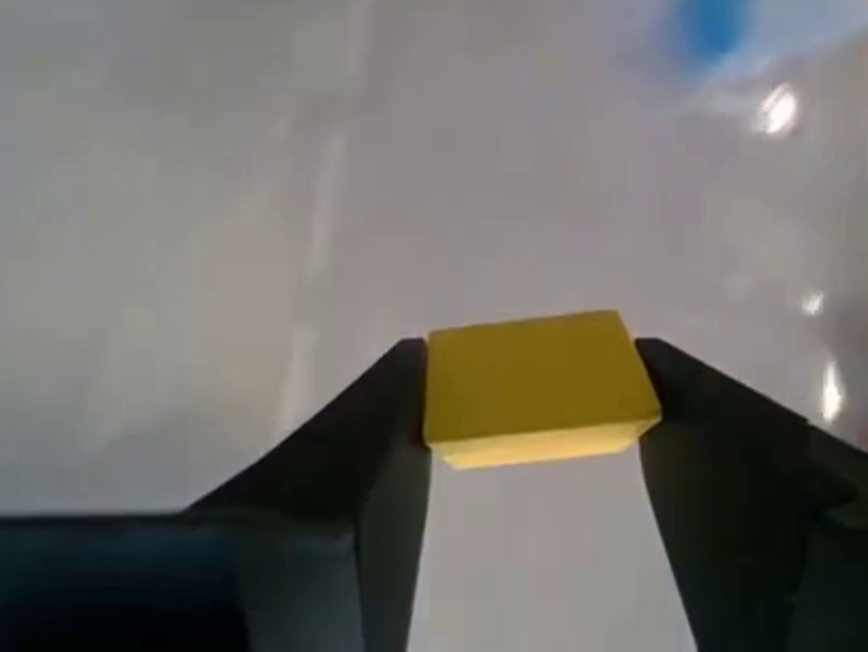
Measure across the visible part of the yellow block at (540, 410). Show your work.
Real size: about 2.1 cm
Endpoints: (530, 320), (546, 460)
Size in the image = sqrt((546 - 530)^2 + (460 - 320)^2) = 141 px
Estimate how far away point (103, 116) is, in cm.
17.8
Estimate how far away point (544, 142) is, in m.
0.26
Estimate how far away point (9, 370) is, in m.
0.15
